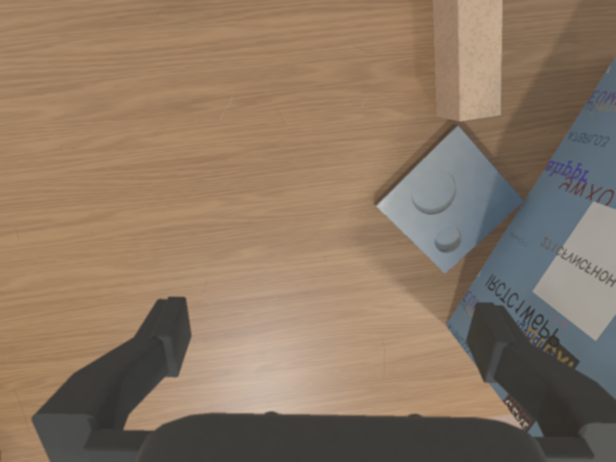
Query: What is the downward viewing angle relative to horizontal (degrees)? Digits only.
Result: 70
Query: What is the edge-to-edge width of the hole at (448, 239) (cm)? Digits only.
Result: 2.2
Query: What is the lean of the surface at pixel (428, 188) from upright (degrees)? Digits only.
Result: 90
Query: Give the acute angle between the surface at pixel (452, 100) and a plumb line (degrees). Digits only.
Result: 0
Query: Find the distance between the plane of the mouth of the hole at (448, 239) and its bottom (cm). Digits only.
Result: 0.5
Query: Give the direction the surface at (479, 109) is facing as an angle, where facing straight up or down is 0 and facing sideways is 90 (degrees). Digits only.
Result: 0
